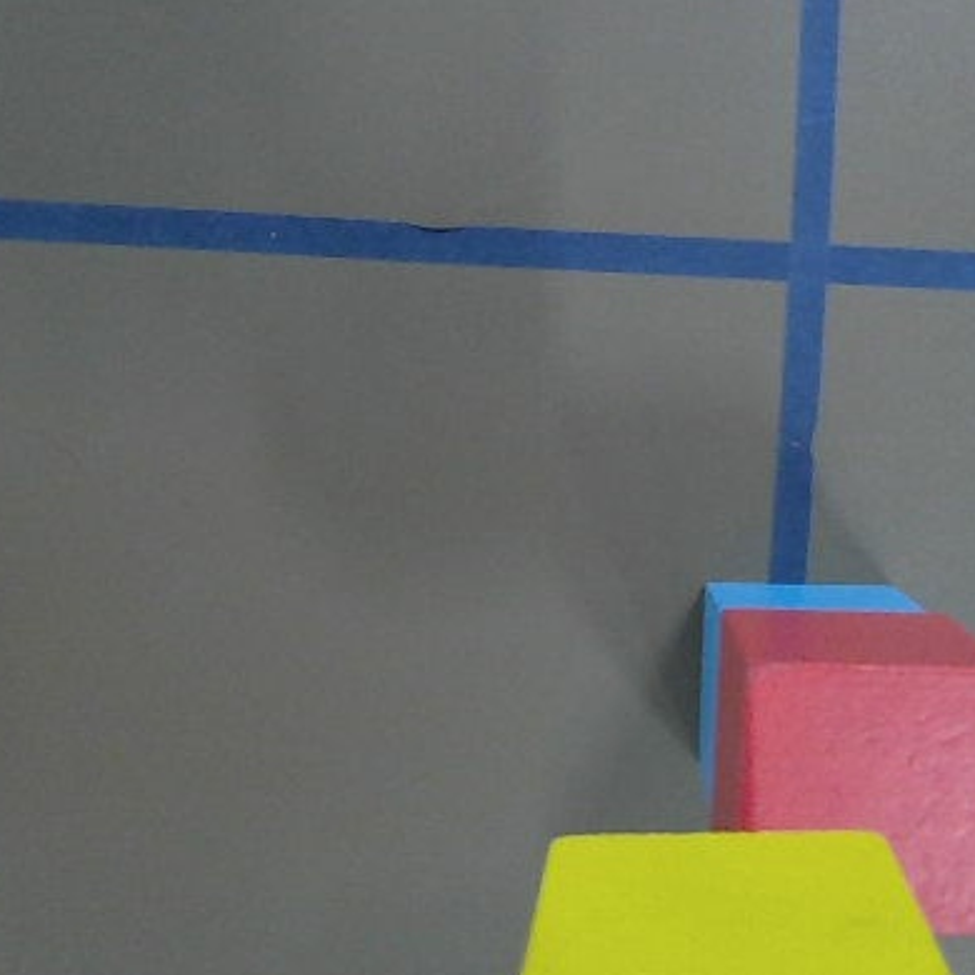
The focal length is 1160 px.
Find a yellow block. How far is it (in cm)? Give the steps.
Location: (663, 931)
Opposite edges: (531, 932), (931, 932)
Size in the image = 931 - 531 = 400 px
Real size ≈ 5.0 cm
Depth = focal length × real size / size in the image = 1160 × 5.0 / 400 = 14.5 cm
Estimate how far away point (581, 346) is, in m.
0.300
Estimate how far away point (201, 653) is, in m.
0.302
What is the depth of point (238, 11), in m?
0.291
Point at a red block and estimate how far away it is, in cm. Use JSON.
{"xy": [876, 721], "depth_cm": 20.8}
